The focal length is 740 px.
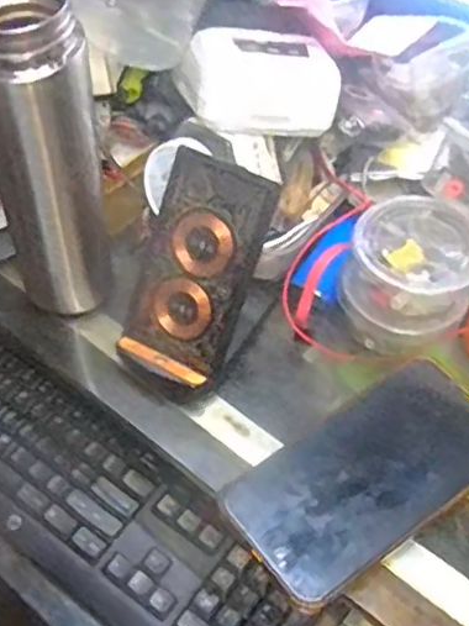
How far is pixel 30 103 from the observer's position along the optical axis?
383 mm

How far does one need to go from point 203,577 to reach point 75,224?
0.259 m

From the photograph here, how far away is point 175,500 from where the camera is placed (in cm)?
54.3

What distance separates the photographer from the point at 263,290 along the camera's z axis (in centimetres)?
50.9

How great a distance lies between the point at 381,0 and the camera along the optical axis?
22.20 inches

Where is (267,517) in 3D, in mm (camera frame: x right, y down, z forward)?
(17, 111, 394)

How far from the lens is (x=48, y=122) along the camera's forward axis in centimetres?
39.6

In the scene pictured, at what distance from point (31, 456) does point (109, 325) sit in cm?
13.3

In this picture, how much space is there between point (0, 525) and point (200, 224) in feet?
0.905

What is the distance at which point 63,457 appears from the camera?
559mm

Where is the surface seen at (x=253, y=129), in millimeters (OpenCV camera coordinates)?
(9, -112, 475)

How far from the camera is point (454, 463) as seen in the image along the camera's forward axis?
0.416m

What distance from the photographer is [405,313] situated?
0.473m

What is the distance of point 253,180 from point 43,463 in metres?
0.281

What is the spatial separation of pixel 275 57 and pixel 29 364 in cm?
30.6

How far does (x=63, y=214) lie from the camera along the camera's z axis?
1.469ft

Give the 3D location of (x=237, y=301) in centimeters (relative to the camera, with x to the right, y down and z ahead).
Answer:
(0.0, -0.5, 45.6)
